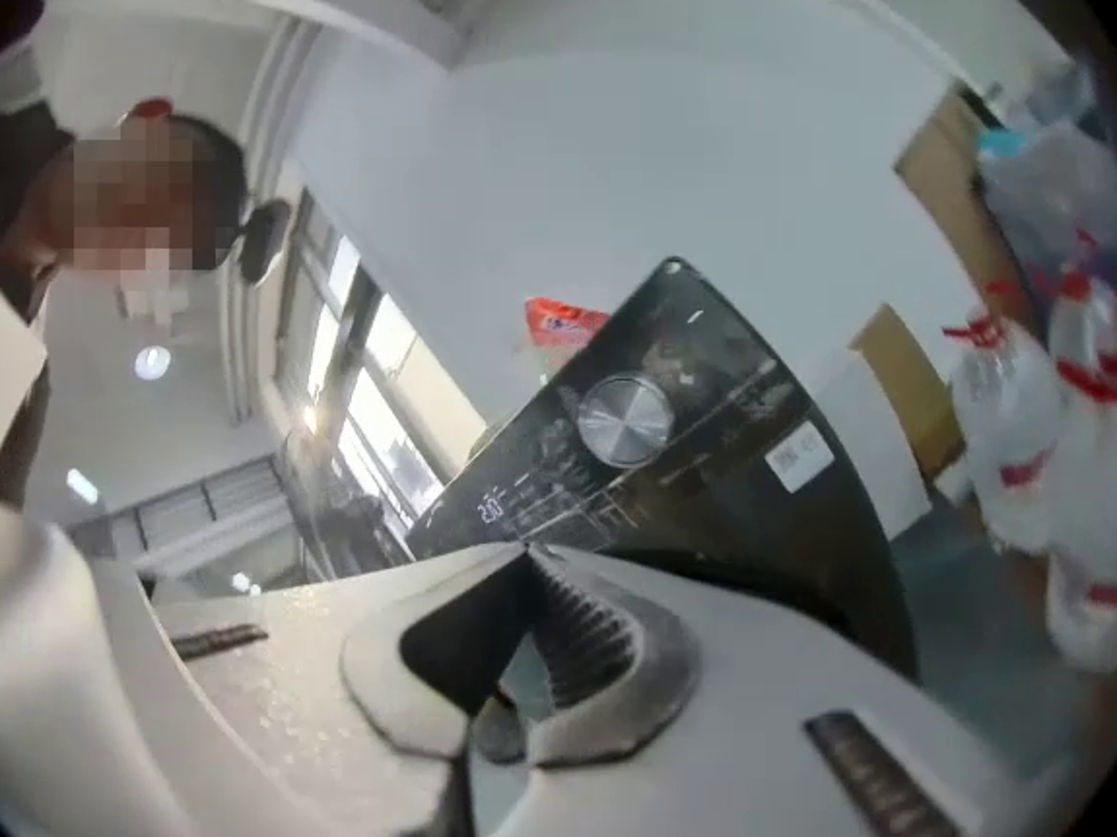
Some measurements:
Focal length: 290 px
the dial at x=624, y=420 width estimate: 6.6 cm
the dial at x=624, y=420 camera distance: 19.9 cm
